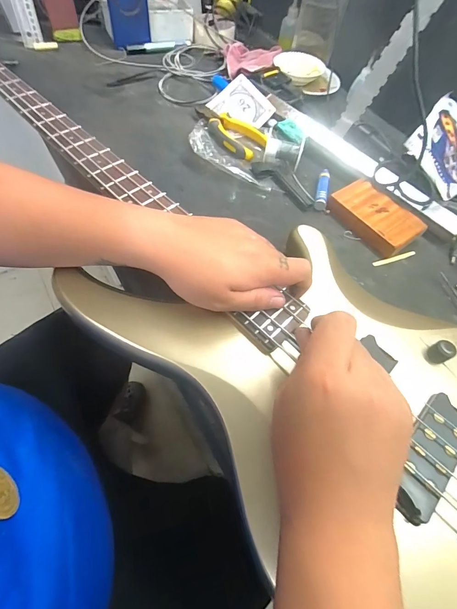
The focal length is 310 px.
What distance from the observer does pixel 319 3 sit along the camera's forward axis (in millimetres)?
589

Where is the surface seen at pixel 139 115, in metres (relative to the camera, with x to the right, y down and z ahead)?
(-0.155, -0.331, 0.547)

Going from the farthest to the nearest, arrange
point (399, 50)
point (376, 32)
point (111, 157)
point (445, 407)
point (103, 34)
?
1. point (103, 34)
2. point (376, 32)
3. point (399, 50)
4. point (111, 157)
5. point (445, 407)

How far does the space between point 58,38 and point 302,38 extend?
0.512 metres

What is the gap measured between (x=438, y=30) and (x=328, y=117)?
203 millimetres

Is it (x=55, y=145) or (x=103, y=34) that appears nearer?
(x=55, y=145)

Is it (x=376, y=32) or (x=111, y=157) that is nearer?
(x=111, y=157)

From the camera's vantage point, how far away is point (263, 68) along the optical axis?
0.609 m

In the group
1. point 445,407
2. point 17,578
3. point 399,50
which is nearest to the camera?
point 17,578

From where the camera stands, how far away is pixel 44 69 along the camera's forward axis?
1.958 ft

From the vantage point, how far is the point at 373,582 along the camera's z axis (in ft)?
0.550

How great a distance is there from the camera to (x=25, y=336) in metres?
0.538

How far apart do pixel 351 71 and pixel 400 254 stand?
1.537 feet

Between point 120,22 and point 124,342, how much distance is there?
68.7 cm

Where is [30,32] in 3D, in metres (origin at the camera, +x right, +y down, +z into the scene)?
(-0.379, -0.523, 0.600)

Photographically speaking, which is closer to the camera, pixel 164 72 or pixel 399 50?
pixel 399 50

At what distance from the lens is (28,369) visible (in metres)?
0.518

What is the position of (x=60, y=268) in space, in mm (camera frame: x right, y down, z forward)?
(-170, -37, 317)

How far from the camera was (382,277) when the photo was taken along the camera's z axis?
418 millimetres

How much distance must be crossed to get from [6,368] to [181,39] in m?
0.733

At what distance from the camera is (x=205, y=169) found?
0.491 meters

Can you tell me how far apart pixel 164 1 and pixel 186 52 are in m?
0.094

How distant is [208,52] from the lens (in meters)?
0.676
